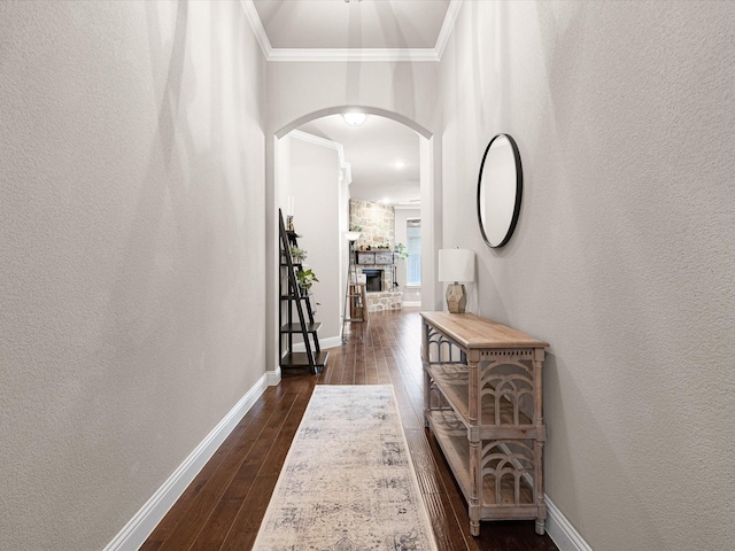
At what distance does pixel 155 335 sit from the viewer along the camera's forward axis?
5.16 ft

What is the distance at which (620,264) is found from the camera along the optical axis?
3.57 feet

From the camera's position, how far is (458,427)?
2.26 metres

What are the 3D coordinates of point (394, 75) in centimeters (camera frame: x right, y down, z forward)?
(24, -181, 350)

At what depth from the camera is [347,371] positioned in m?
4.02

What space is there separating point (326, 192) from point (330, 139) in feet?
2.51

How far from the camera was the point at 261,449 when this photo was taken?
225 cm

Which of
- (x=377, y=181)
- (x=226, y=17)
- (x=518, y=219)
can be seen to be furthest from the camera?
(x=377, y=181)

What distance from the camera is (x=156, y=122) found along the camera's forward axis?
1.58 meters

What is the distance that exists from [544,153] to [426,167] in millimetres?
2492

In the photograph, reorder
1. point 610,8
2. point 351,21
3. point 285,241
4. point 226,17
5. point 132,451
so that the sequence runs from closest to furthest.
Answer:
point 610,8 < point 132,451 < point 226,17 < point 351,21 < point 285,241

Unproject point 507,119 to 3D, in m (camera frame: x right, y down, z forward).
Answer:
(0.70, -0.78, 1.95)

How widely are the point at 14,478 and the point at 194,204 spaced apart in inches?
52.4

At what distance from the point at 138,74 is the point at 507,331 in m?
1.83

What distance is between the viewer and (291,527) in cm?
154

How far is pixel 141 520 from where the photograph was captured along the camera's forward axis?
4.79 feet

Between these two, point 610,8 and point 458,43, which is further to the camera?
point 458,43

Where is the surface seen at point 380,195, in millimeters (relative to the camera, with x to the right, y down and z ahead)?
(335, -2023, 9797)

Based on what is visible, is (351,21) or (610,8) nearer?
(610,8)

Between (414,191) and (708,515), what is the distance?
878 cm

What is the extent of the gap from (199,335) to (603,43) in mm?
2073

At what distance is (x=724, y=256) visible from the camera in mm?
786
